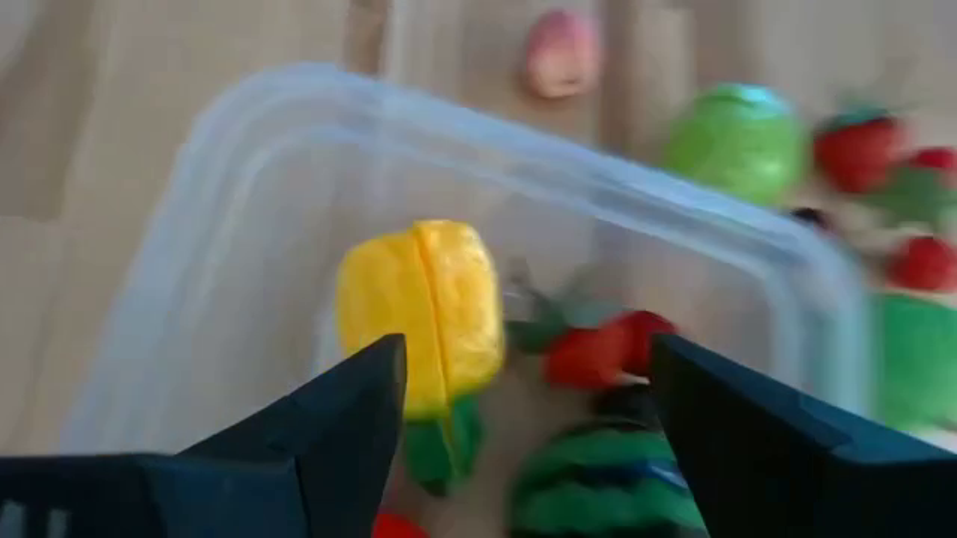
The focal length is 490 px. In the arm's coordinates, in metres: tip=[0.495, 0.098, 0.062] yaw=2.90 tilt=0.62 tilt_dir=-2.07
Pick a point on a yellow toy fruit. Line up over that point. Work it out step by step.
Yellow toy fruit: at (423, 313)
Spot straight below the gripper: (504, 362)
Gap right in the image ≈ -0.023 m
Gap up in the image ≈ 0.013 m
Image right, in the arm's axes = (cos(yaw), sin(yaw)) = (cos(2.90), sin(2.90)) = (-0.971, 0.239)
Image up, in the arm's axes = (-sin(yaw), cos(yaw)) = (-0.239, -0.971)
Move = gap right · image right + gap up · image up = -0.023 · (-0.971, 0.239) + 0.013 · (-0.239, -0.971) = (0.019, -0.018) m
Target = tip + move = (0.495, 0.098) + (0.019, -0.018) = (0.514, 0.080) m
Length of the move = √(0.019² + (-0.018)²) = 0.026 m
Lined up before the move (within 0.02 m)? 0.026 ≥ 0.02, so no
